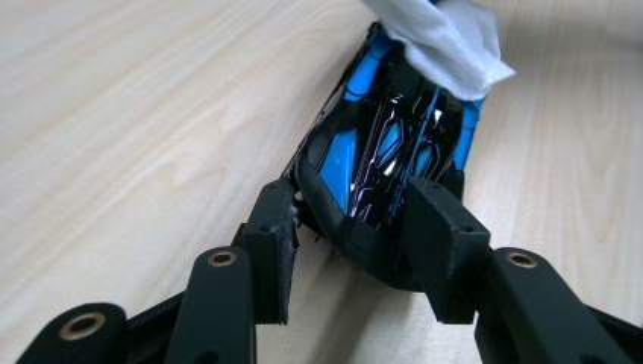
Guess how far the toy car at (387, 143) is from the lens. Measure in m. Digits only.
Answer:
0.099
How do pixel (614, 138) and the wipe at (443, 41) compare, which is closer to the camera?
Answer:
wipe at (443, 41)
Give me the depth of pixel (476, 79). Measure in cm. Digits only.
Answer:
10.5
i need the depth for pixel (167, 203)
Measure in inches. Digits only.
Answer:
5.5
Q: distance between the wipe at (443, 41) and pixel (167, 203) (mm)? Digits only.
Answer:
122
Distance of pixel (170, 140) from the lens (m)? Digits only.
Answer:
0.158
